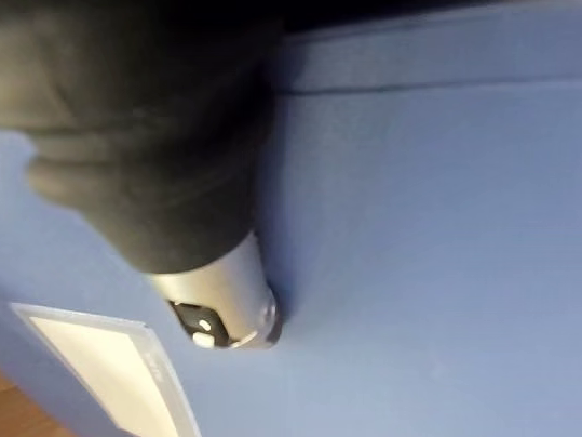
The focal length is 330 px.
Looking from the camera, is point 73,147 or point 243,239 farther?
point 243,239

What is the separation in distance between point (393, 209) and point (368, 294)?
24mm

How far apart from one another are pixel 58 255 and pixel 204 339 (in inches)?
2.39

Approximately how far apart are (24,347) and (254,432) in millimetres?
119

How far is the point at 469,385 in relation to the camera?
3.13 inches

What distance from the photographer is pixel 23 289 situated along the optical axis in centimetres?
13.2

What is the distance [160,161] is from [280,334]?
0.063 m

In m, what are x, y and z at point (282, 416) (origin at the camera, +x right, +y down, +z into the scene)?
(-0.003, 0.072, 0.120)

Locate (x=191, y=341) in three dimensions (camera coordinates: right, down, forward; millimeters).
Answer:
(-33, 40, 109)

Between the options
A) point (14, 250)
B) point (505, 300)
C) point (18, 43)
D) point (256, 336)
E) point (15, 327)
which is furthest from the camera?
point (15, 327)

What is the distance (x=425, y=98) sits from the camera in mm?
48

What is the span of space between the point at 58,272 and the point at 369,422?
0.117m

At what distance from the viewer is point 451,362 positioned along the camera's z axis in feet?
0.252

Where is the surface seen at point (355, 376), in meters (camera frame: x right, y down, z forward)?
(0.018, 0.044, 0.092)

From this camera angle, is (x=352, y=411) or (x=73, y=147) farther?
(x=352, y=411)

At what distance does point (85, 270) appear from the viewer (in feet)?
0.376

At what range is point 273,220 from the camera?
8.0 centimetres

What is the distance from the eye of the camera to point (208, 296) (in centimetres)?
7.9

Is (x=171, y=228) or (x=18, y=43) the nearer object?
(x=18, y=43)

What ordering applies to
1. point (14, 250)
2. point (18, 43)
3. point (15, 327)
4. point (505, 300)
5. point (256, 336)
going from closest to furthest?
point (18, 43) < point (505, 300) < point (256, 336) < point (14, 250) < point (15, 327)

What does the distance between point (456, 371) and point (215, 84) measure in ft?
0.266

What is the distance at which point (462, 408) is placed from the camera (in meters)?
0.086

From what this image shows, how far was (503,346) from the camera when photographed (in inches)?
2.73
